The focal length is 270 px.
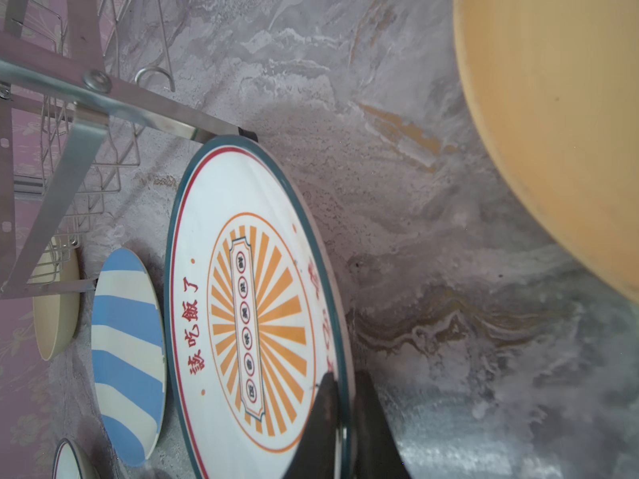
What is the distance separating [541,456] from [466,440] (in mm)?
25

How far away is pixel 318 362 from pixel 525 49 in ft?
0.431

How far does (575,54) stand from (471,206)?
52 mm

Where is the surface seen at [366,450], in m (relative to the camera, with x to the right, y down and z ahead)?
(0.011, 0.045, 0.061)

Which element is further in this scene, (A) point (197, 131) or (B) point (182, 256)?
(B) point (182, 256)

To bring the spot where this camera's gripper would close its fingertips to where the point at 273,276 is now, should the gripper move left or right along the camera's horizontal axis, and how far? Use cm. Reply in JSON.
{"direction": "left", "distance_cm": 3.1}

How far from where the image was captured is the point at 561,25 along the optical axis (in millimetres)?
74

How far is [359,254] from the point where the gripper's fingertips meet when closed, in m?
0.059

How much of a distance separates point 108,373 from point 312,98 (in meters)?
0.389

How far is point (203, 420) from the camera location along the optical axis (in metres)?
0.196

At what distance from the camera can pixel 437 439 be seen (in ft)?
0.361

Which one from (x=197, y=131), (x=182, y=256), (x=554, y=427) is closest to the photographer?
(x=554, y=427)

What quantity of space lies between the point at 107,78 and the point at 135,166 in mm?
206

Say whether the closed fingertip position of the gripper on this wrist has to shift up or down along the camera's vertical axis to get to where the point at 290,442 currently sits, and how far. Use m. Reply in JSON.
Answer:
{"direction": "down", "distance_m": 0.046}

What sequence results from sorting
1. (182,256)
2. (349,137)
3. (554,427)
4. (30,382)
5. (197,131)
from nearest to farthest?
(554,427), (349,137), (197,131), (182,256), (30,382)

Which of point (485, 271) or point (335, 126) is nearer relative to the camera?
point (485, 271)

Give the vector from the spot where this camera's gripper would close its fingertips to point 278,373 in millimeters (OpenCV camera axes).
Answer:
(-29, 17, 51)

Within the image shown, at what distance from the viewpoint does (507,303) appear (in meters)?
0.094

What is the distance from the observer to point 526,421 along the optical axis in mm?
90

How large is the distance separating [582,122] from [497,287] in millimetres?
56

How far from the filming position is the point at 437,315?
0.360ft

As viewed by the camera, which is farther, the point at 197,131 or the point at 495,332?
the point at 197,131

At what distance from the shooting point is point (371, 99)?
13.0 centimetres

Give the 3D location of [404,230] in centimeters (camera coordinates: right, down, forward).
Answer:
(3.9, -0.4, 11.9)

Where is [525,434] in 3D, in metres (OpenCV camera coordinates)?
(0.073, 0.065, 0.091)

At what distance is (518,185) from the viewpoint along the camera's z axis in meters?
0.067

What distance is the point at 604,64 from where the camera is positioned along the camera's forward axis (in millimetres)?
70
